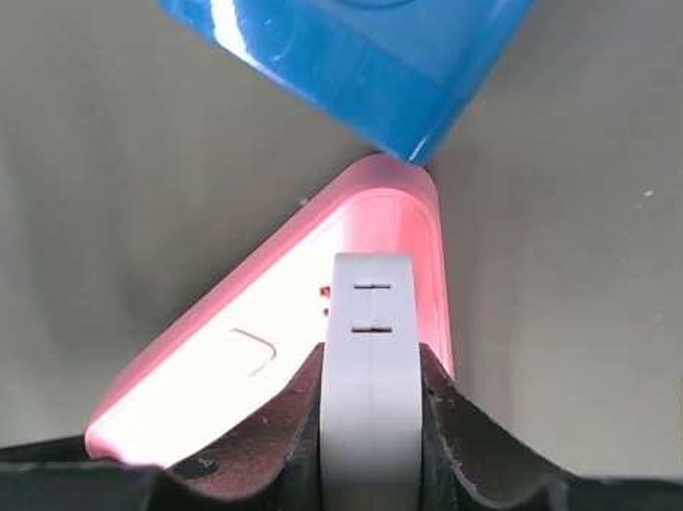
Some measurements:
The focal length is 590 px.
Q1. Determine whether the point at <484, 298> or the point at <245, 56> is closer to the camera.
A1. the point at <245, 56>

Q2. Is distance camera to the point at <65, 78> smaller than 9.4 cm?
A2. nope

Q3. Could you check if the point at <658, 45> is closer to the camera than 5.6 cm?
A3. nope

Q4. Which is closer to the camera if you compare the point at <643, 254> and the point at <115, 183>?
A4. the point at <643, 254>

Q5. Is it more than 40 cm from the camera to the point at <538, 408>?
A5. nope

